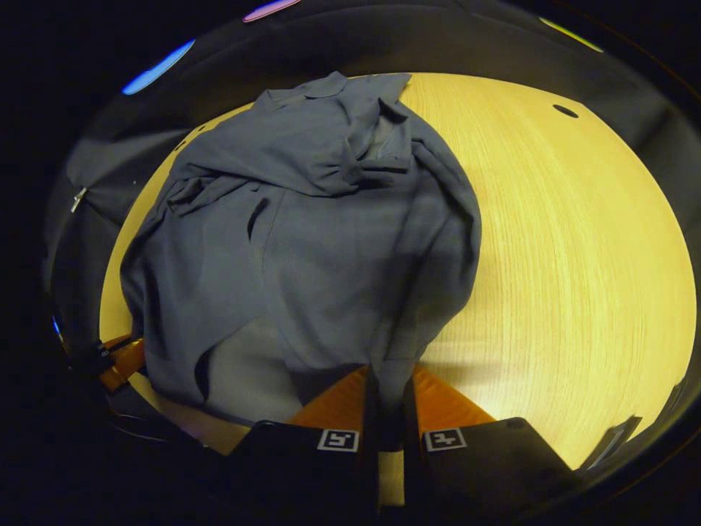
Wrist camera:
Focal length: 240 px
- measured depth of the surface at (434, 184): 18.2 cm.
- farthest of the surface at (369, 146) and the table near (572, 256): The surface at (369, 146).
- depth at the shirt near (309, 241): 18.4 cm.
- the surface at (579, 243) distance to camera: 12.9 cm.
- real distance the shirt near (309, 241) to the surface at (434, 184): 11.9 cm.
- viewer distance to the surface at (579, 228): 13.3 cm.
